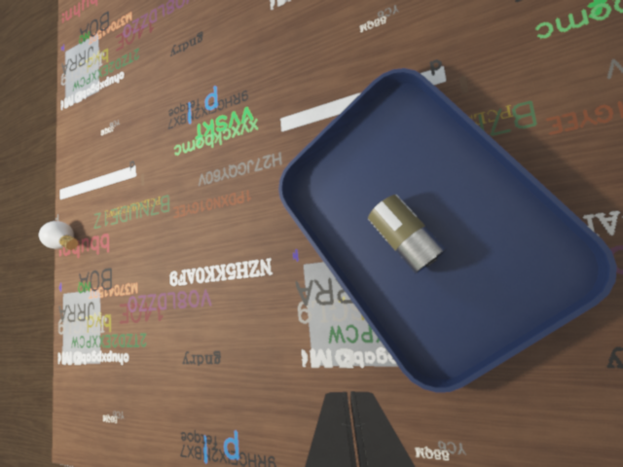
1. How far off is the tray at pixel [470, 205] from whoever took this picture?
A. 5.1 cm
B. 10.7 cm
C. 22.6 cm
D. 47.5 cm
C
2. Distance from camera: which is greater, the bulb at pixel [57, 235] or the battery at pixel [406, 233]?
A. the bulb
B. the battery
A
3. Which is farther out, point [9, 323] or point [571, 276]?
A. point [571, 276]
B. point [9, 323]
B
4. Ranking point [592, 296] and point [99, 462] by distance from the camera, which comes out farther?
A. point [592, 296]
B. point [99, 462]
B
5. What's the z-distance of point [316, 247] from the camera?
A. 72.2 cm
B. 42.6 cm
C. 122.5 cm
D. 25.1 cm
D
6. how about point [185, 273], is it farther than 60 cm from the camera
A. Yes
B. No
B
